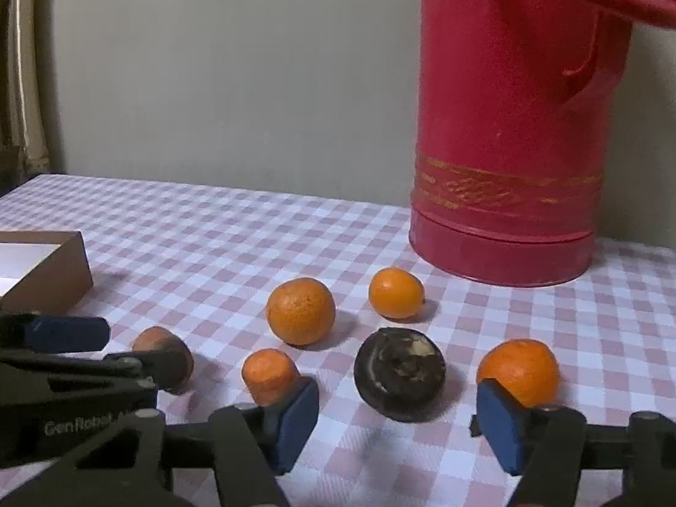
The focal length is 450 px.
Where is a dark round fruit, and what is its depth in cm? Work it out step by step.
Position in the image: (398, 368)
Endpoints: (391, 418), (407, 328)
Span in pixels = √((407 − 391)² + (418 − 328)²) = 91 px
Real span ≈ 4.2 cm
Distance = focal length × real span / span in pixels = 450 × 4.2 / 91 = 20.8 cm
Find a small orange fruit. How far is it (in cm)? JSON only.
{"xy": [523, 365], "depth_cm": 18.9}
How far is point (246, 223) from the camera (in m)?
0.395
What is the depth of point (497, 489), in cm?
16.6
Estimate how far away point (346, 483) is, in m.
0.168
